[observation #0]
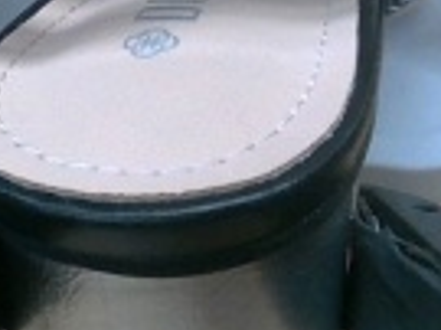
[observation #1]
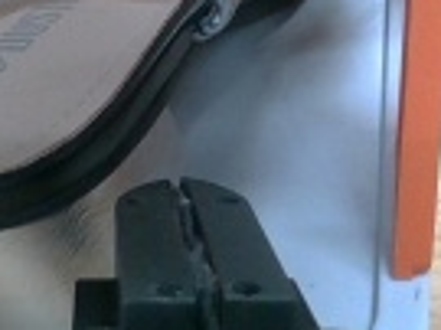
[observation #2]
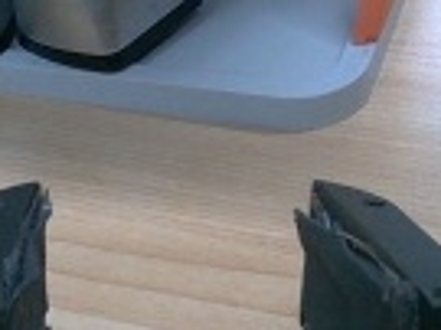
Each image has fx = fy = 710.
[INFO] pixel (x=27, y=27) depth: 24.0 cm
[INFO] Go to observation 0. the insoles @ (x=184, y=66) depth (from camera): 8.9 cm
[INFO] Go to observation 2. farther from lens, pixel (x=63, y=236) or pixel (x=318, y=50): pixel (x=318, y=50)
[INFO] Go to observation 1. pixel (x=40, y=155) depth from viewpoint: 9.5 cm
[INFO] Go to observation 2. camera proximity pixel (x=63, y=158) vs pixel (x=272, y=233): pixel (x=272, y=233)
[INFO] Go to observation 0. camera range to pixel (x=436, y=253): 8.1 cm
